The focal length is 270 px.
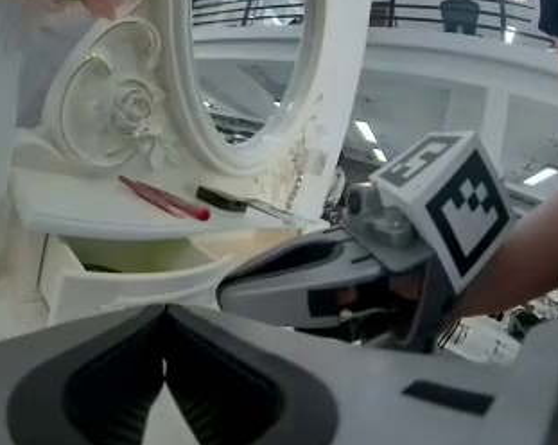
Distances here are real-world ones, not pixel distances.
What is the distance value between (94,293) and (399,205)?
19.0 centimetres

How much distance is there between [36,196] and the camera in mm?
146

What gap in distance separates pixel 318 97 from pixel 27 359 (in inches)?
31.07

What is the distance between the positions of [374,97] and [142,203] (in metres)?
4.676

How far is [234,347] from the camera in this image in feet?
0.256

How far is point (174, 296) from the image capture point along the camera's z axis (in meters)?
0.182

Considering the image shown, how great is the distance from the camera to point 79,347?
6.1cm

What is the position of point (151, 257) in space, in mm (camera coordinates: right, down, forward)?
(-134, 42, 274)

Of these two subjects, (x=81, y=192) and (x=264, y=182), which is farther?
(x=264, y=182)

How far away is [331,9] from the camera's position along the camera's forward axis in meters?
0.642

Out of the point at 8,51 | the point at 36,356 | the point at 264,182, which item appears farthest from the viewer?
the point at 264,182

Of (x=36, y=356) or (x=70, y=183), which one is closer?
(x=36, y=356)

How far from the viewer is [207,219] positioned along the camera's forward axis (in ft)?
0.974

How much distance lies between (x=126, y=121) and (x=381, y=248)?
26.8 cm

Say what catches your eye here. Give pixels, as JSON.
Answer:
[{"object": "drawer", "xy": [131, 275]}]

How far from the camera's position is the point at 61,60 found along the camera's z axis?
0.634ft

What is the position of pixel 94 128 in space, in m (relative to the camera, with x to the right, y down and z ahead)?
(-0.195, -0.101, 0.233)

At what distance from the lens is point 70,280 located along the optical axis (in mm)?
118
